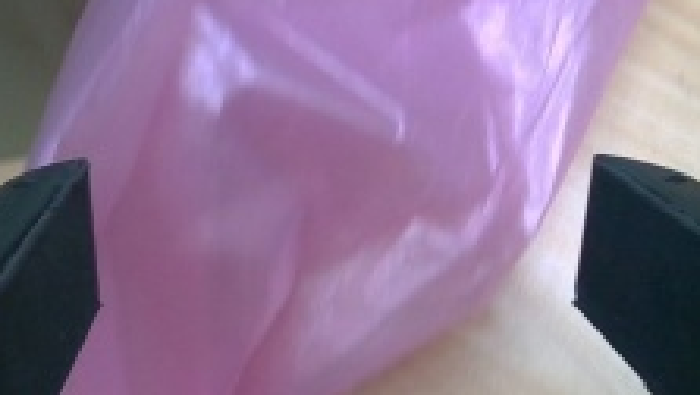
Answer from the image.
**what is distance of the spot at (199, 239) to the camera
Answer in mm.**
The spot at (199, 239) appears at a camera distance of 189 mm.

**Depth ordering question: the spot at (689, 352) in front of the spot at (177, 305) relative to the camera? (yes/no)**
Yes

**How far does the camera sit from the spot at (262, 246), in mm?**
Seen from the camera, the spot at (262, 246) lies at a depth of 190 mm.

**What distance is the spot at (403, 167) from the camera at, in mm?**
The camera depth at the spot at (403, 167) is 200 mm.

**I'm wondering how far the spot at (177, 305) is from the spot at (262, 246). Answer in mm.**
The real-world distance between the spot at (262, 246) and the spot at (177, 305) is approximately 28 mm.

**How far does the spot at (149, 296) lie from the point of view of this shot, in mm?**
The spot at (149, 296) has a depth from the camera of 185 mm.

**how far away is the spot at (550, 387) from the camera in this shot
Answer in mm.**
The spot at (550, 387) lies at roughly 183 mm from the camera.

